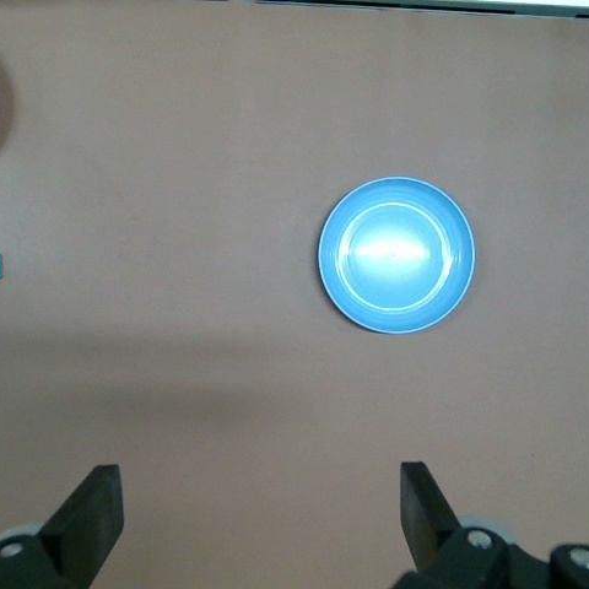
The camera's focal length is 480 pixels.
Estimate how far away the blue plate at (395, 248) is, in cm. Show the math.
Actual span ≈ 19.7 cm
Opposite edges: (396, 177), (396, 333)
Span in the image = 333 − 177 = 156 px
Depth = focal length × actual span / span in the image = 480 × 19.7 / 156 = 60.6 cm
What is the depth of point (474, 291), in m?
0.621
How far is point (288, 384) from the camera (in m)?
0.624
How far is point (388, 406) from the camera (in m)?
0.625
